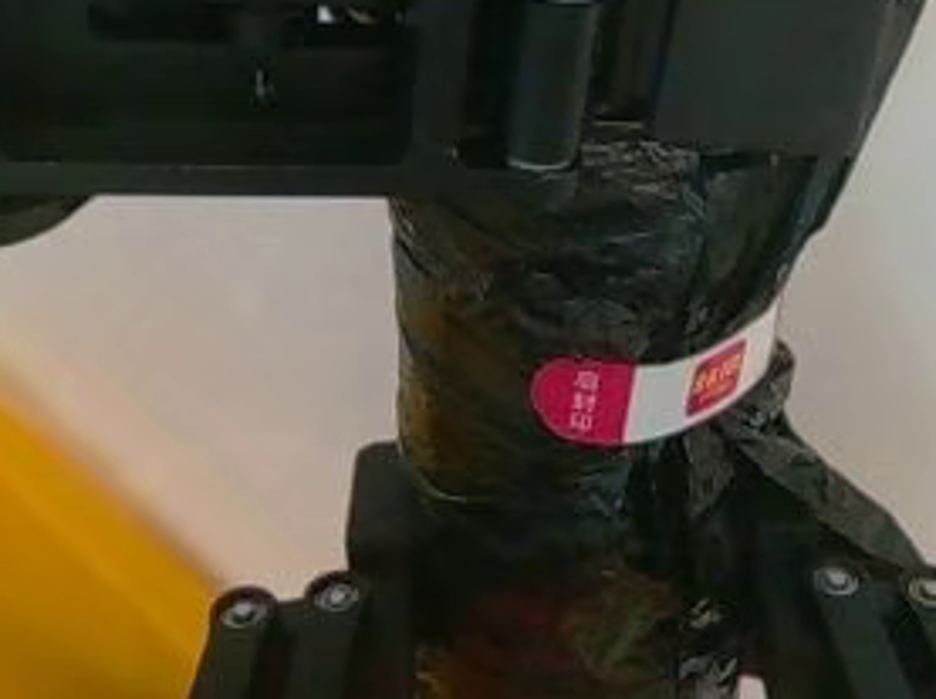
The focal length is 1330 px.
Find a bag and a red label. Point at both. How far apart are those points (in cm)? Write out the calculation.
Bag: at (589, 268), depth ≈ 13.3 cm
Red label: at (640, 390), depth ≈ 14.2 cm
Gap in the image plane ≈ 1.5 cm
Depth gap = 14.2 - 13.3 = 0.9 cm
Distance = √(gap in the image plane² + depth gap²) = √(1.5² + 0.9²) = 1.7 cm
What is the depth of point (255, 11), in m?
0.105
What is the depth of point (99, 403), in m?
0.347
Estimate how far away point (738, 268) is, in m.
0.137
